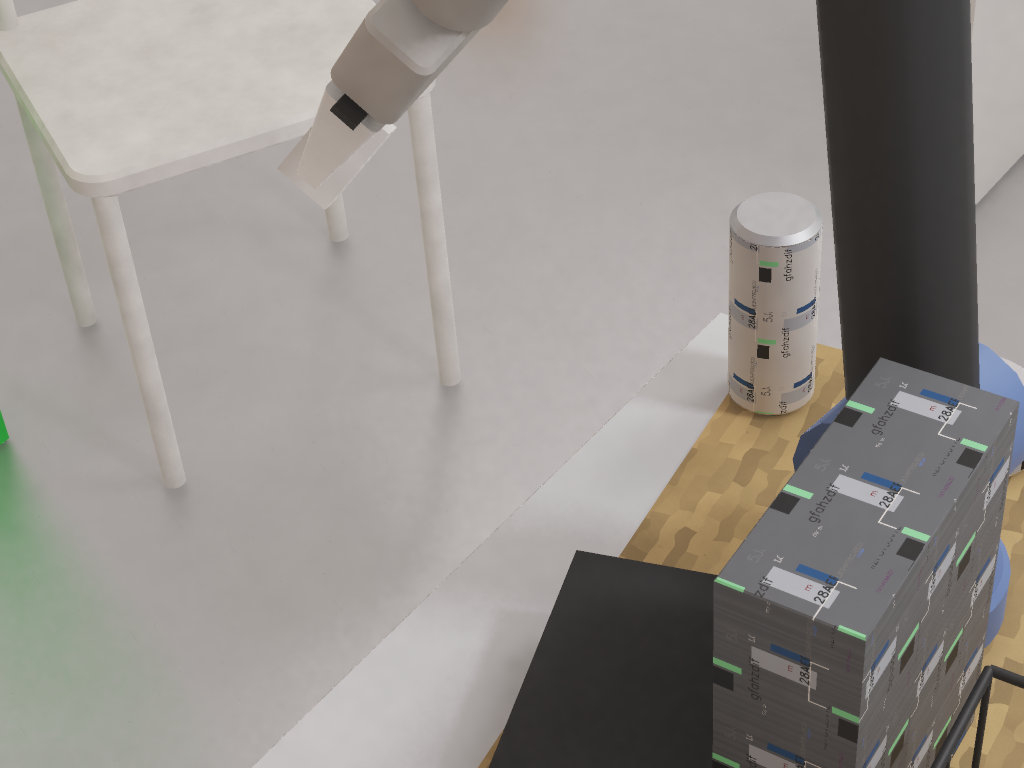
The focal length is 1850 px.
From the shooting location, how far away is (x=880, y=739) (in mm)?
775

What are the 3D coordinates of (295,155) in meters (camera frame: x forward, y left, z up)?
(1.151, 0.135, 0.142)

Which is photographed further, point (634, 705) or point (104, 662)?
point (104, 662)

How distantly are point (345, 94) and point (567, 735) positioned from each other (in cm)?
37.4

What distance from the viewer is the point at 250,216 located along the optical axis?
2736 millimetres

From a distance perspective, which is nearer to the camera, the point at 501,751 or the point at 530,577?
the point at 501,751

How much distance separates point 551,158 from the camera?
9.195 feet

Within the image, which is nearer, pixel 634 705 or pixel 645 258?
pixel 634 705

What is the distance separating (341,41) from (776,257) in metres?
1.236

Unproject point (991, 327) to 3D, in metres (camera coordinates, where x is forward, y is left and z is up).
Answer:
(2.422, -0.629, 0.074)

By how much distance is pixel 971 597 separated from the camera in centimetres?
84.2

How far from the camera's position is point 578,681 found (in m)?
0.910

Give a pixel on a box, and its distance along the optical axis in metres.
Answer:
[866,583], 0.725 metres

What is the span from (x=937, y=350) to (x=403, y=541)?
1378 mm

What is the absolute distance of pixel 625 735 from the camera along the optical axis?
0.883 meters

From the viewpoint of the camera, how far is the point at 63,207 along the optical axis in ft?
7.986

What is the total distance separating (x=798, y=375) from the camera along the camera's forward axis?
43.62 inches

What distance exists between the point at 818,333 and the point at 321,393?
658 millimetres
